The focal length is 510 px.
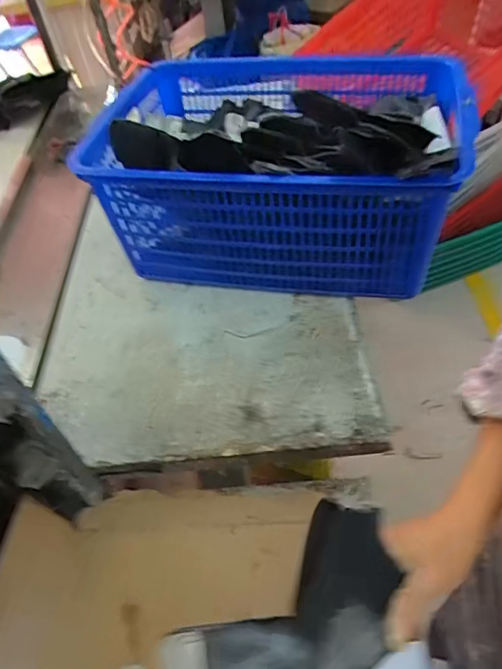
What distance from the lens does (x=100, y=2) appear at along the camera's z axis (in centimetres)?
140.0

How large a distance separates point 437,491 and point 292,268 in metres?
0.903

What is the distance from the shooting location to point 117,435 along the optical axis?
27.84 inches

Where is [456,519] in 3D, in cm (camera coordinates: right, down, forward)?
(15.9, 14.4, 39.3)

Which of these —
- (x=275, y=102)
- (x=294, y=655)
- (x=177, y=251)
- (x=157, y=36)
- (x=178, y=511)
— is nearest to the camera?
(x=294, y=655)

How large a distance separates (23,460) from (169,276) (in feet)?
1.336

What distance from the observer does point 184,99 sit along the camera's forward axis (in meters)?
0.989

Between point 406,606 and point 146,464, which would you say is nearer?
point 406,606

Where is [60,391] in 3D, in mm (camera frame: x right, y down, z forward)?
(-288, 86, 767)

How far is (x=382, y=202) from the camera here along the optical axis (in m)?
0.663

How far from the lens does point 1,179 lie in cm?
132.9

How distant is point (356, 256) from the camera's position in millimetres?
755

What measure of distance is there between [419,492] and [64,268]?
1066 mm

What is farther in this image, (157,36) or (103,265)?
(157,36)

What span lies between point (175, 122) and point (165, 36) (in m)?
1.879

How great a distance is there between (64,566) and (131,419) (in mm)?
202

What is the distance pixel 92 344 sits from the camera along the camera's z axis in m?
0.831

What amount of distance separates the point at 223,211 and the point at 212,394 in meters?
0.265

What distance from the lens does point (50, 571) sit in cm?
63.6

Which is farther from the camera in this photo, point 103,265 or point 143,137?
point 103,265

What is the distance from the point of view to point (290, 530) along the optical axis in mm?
670

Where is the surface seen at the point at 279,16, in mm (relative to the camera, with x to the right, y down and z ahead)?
(129, -1453, 2316)

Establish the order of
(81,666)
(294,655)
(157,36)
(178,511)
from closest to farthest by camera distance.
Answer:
(294,655) → (81,666) → (178,511) → (157,36)
